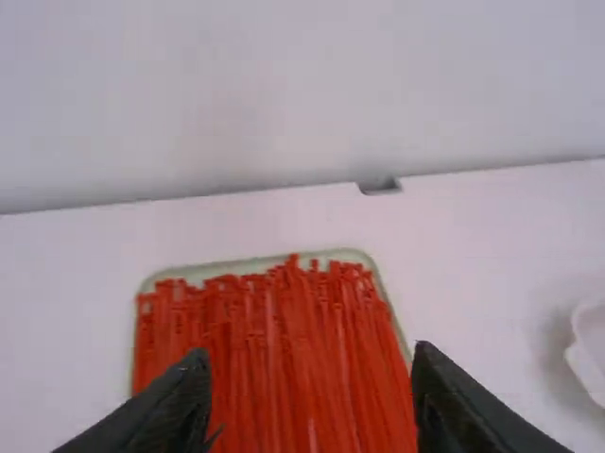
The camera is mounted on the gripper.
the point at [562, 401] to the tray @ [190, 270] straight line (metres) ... 0.40
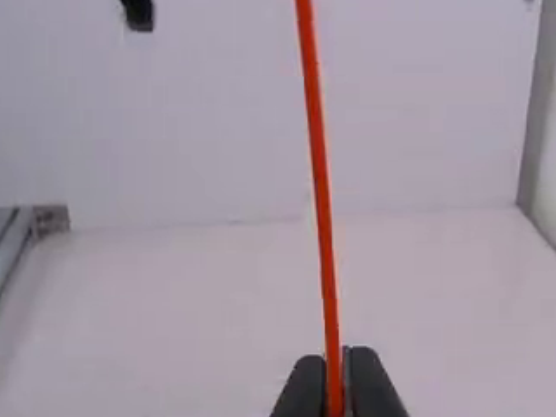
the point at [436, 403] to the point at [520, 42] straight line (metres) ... 0.48
